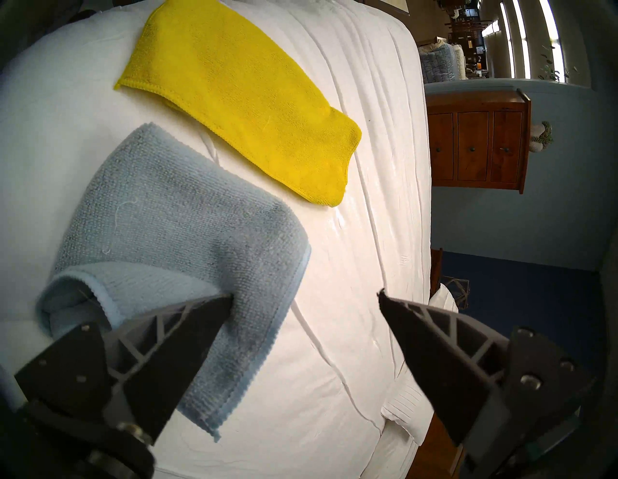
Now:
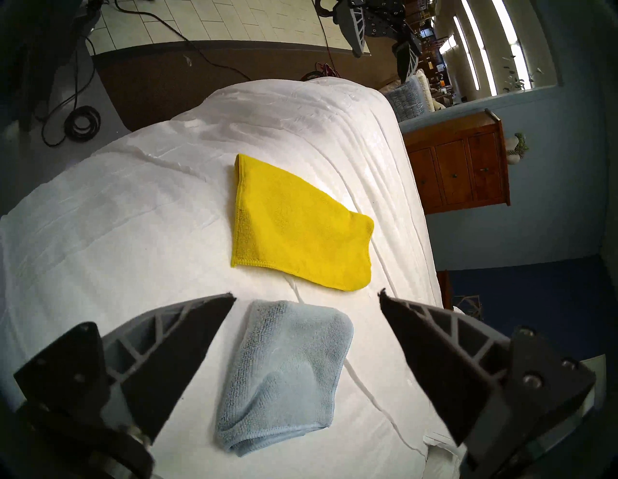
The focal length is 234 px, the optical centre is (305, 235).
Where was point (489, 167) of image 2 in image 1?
[509, 148]
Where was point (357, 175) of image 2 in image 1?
[353, 77]
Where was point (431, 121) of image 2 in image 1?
[460, 87]
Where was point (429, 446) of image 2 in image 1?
[386, 420]
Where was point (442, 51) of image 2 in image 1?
[484, 34]
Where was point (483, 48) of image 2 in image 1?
[524, 39]
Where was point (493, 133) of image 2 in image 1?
[521, 112]
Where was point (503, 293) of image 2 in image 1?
[494, 284]
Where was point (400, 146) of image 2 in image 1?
[418, 84]
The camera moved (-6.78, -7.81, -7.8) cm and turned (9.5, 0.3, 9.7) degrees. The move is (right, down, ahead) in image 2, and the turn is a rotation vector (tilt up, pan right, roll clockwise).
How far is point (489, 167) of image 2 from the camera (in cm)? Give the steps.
In image 1: (509, 148)
Lens distortion: too large to triangulate
Estimated depth ~ 145.5 cm
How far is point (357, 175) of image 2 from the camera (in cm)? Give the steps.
In image 1: (353, 77)
Lens distortion: too large to triangulate
Estimated depth ~ 46.7 cm
